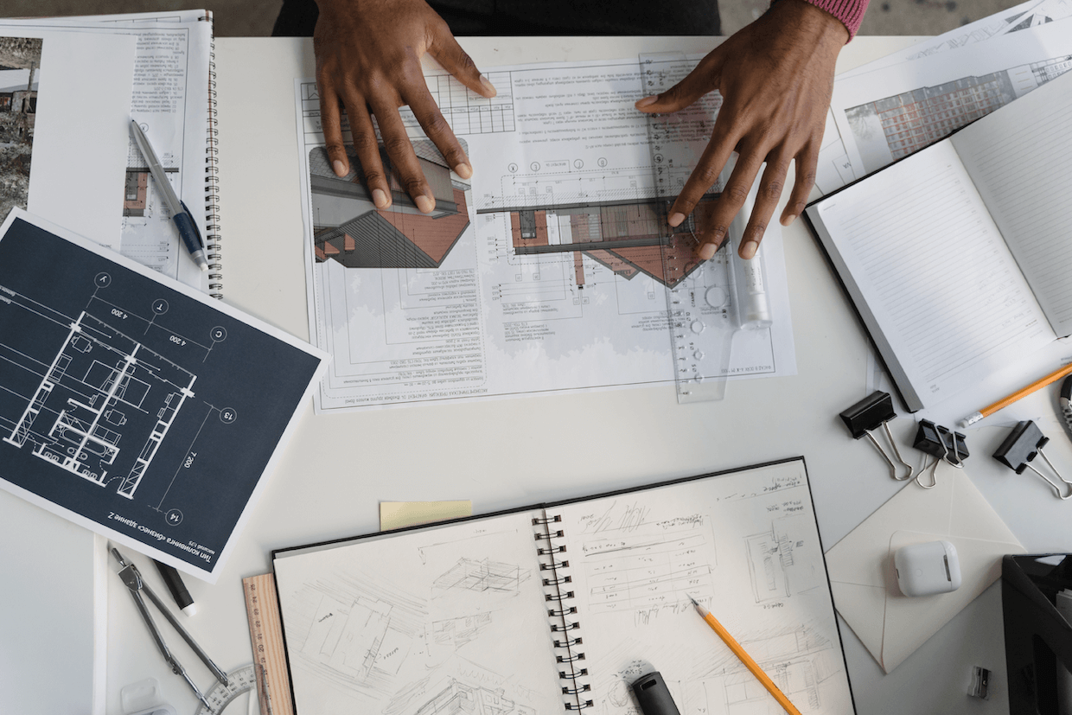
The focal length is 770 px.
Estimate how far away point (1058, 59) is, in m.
0.740
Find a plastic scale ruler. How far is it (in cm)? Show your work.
Pixel: (679, 245)
Endpoints: (666, 56), (708, 397)
Apparent span = sqrt((708 - 666)^2 + (397 - 56)^2) = 344 px
Actual span ≈ 30.8 cm
Distance = focal length * actual span / apparent span = 770 * 30.8 / 344 = 68.9 cm
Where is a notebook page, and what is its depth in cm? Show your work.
Pixel: (930, 275)
Endpoints: (879, 172), (984, 375)
Apparent span = sqrt((984 - 879)^2 + (375 - 172)^2) = 229 px
Actual span ≈ 20.7 cm
Distance = focal length * actual span / apparent span = 770 * 20.7 / 229 = 69.6 cm
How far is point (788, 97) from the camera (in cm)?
67.1
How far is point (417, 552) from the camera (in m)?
0.630
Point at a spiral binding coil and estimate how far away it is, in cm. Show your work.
Pixel: (211, 181)
Endpoints: (207, 9), (213, 297)
Apparent span = sqrt((213 - 207)^2 + (297 - 9)^2) = 288 px
Actual span ≈ 24.1 cm
Distance = focal length * actual span / apparent span = 770 * 24.1 / 288 = 64.4 cm
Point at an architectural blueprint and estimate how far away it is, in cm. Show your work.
Pixel: (516, 252)
Endpoints: (309, 269), (777, 231)
Apparent span = sqrt((777 - 309)^2 + (269 - 231)^2) = 470 px
Actual span ≈ 41.1 cm
Distance = focal length * actual span / apparent span = 770 * 41.1 / 470 = 67.3 cm
